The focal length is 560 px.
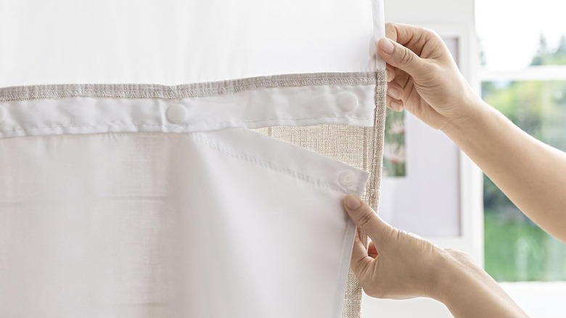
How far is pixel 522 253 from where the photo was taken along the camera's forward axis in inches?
97.5

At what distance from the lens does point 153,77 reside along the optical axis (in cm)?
71

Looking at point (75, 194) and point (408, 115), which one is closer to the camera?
point (75, 194)

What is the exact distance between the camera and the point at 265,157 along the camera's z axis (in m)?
0.74

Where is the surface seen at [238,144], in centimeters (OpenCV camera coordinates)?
(-6, -2, 73)

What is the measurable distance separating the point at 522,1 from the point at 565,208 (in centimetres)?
165

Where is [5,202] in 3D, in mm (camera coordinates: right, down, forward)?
(-334, 52, 671)

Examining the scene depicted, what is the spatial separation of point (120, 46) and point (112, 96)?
0.06 m

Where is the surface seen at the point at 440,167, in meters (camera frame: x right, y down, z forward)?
(0.61, 0.03, 2.16)

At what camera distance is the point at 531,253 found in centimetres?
249

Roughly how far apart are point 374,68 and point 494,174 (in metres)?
0.43

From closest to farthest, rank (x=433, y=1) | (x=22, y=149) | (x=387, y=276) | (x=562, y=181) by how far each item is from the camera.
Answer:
1. (x=22, y=149)
2. (x=387, y=276)
3. (x=562, y=181)
4. (x=433, y=1)

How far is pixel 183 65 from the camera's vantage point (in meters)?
0.72

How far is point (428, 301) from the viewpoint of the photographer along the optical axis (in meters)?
2.09

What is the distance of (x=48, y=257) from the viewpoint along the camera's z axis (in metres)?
0.67

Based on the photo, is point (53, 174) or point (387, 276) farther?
point (387, 276)

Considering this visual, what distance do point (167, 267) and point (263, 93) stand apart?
259 millimetres

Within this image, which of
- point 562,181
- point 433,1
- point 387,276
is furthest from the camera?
point 433,1

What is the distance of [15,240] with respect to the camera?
672mm

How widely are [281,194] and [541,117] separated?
2.07 meters

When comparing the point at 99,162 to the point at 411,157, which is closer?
the point at 99,162

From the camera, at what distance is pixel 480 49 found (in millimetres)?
2408

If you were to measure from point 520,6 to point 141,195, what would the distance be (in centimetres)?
221
